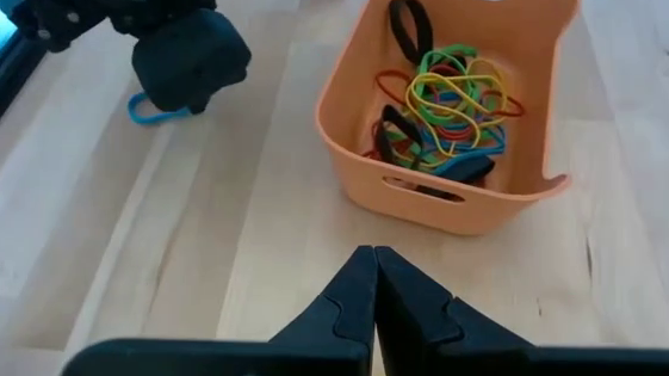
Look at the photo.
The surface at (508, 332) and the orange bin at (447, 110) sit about 25cm from each other.
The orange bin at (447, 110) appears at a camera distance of 29cm.
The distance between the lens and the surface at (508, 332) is 6cm.
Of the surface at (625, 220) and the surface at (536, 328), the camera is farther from the surface at (625, 220).
